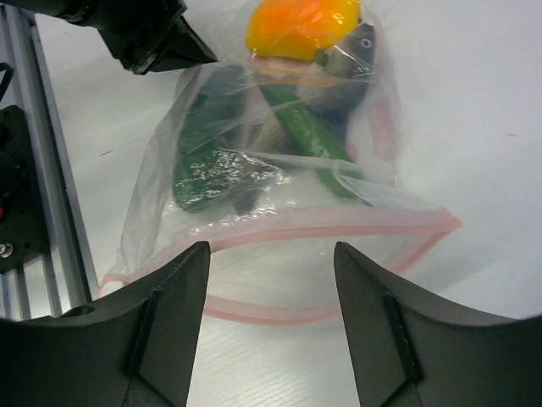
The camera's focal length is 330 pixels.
Operator: How far is the pink zip strip at column 339, row 222 to pixel column 495, row 37? Report lengths in metres. Digits only.
Robot: 0.265
Operator: What is the true 3D distance from pixel column 214, row 381 to the green cucumber at column 309, row 136? Report lengths in metres. Digits only.
Robot: 0.212
Operator: Checking: how far is pixel column 264, row 65 from the grey fish at column 343, row 51? Report lengths in metres. Digits only.
Robot: 0.078
Operator: distance pixel column 143, row 362 and pixel column 434, row 39
Report lengths in metres. Digits only.
Robot: 0.388
Operator: In this picture, how far from the camera is pixel column 385, row 165? Report lengths in metres. Digits only.
Robot: 0.297
